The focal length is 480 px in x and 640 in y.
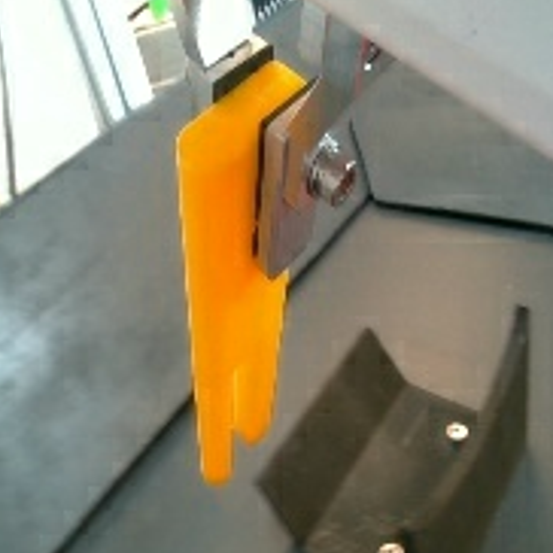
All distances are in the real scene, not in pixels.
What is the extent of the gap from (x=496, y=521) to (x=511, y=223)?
235 mm

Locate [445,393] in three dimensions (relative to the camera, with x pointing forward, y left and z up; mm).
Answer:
(333, -114, -60)

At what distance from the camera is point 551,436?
292 mm

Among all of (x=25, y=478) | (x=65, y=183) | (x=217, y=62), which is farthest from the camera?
(x=65, y=183)

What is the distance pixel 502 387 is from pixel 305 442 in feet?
0.37

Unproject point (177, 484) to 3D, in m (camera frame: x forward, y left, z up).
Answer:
(0.341, 0.073, -0.116)

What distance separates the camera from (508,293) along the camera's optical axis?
0.38 metres

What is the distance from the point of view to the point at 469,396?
327 mm

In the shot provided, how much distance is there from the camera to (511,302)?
0.37 metres

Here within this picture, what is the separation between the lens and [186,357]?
0.40 m

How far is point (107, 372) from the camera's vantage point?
37.2 centimetres

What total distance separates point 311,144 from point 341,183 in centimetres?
1.0

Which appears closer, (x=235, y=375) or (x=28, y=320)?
(x=235, y=375)

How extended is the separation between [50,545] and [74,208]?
214mm

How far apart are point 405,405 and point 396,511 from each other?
65 millimetres

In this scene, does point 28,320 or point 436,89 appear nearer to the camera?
point 28,320

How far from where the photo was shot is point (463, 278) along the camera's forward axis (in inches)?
16.11

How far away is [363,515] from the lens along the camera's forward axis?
279mm

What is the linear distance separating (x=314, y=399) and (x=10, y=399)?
229 mm

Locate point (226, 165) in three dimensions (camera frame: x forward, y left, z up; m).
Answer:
(0.124, 0.013, 0.021)

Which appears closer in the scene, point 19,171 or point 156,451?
point 156,451

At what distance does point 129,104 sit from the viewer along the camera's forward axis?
533 mm

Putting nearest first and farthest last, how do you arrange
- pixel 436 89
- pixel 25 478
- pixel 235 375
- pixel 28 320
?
pixel 235 375 < pixel 25 478 < pixel 28 320 < pixel 436 89
